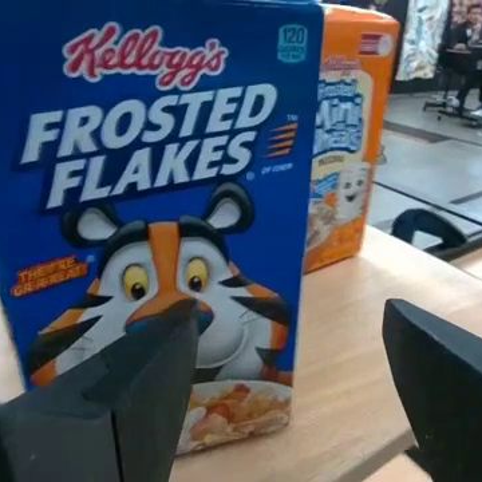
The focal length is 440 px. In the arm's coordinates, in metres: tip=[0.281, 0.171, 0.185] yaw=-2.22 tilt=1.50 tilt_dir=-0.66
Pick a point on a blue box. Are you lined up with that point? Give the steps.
Blue box: at (147, 213)
Going straight down, the gripper lands at: (281, 455)
Gap right in the picture ≈ -0.035 m
Gap up in the picture ≈ -0.007 m (as if seen from straight overhead; perspective puts the point's pixel above the landing spot)
Picture right, in the arm's axes = (cos(yaw), sin(yaw)) = (cos(-2.22), sin(-2.22)) = (-0.605, -0.797)
Picture up, in the arm's axes = (-sin(yaw), cos(yaw)) = (0.797, -0.605)
Move = gap right * picture right + gap up * picture up = -0.035 * (-0.605, -0.797) + (-0.007) * (0.797, -0.605) = (0.016, 0.032) m
Goal = tip + move = (0.281, 0.171) + (0.016, 0.032) = (0.297, 0.203) m
Distance to move = sqrt(0.016^2 + 0.032^2) = 0.036 m
Lined up (within 0.02 m)? 0.036 >= 0.02, so no
